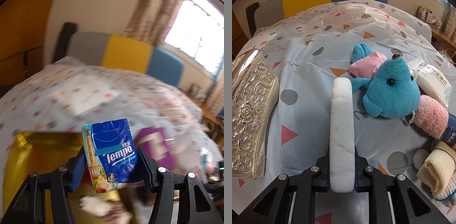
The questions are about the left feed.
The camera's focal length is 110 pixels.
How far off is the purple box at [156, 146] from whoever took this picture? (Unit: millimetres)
177mm

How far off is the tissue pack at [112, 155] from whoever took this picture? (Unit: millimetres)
95mm

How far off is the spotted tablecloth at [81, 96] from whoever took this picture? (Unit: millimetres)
446mm

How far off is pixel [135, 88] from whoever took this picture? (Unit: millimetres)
725mm

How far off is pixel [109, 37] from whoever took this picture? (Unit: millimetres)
782mm

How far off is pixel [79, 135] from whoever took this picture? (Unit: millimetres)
260mm

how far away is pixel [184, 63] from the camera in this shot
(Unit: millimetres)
1008mm

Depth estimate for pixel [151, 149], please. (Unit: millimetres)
175mm

